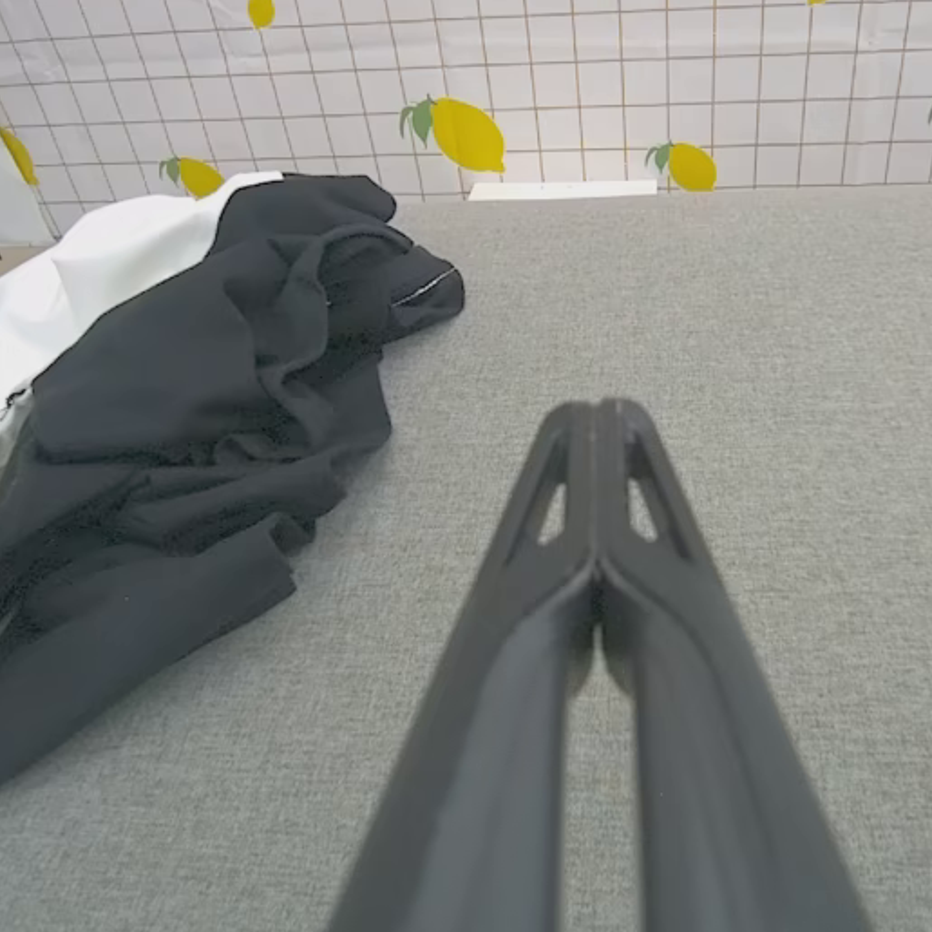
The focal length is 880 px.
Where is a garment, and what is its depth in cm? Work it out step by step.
Pixel: (207, 413)
Endpoints: (19, 444), (275, 604)
Size in the image = √((275 − 19)² + (604 − 444)²) = 302 px
Real size ≈ 9.4 cm
Depth = focal length × real size / size in the image = 880 × 9.4 / 302 = 27.4 cm
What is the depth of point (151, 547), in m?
0.271
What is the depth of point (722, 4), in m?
0.890
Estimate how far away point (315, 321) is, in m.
0.305
